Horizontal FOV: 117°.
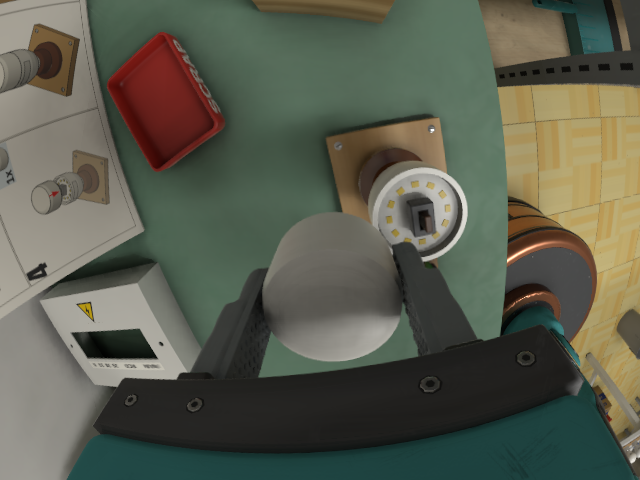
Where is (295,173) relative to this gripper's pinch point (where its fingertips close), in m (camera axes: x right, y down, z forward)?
(-0.029, -0.076, 0.126)

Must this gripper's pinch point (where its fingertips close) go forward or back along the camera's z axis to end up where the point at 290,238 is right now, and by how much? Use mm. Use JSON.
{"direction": "back", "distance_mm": 19}

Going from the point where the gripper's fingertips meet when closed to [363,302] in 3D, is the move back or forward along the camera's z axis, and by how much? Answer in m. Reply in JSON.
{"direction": "back", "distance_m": 0.037}

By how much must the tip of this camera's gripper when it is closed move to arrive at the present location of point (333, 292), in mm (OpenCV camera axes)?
(-2, 3, -38)

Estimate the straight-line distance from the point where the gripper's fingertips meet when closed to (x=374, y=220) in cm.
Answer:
4.8

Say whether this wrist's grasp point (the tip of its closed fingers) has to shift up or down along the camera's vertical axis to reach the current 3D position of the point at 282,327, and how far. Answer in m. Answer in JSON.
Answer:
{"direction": "down", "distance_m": 0.019}

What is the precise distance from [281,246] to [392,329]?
0.06m

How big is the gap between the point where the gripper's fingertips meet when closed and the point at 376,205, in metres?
0.05

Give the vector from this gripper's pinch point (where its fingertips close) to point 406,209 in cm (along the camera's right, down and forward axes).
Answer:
(4.6, -3.5, 3.3)

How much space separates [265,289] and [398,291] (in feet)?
0.17

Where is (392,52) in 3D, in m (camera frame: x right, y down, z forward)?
(0.062, -0.161, 0.230)

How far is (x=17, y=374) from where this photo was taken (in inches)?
9.93

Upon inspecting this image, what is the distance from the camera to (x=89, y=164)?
244 mm

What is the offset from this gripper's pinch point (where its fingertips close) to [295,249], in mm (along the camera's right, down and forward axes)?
(-16, -13, -34)

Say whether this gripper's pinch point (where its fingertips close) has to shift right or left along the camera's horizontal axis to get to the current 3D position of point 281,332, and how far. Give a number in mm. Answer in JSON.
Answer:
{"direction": "left", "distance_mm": 22}

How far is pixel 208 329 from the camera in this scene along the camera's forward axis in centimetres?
35.6

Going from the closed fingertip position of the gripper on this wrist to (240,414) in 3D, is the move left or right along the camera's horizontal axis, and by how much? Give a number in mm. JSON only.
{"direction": "left", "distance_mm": 23}

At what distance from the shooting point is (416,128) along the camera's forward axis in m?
0.24

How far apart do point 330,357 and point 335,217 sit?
2.41 inches

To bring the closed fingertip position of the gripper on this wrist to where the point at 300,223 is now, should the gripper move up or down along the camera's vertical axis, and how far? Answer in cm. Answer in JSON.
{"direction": "up", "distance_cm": 2.4}
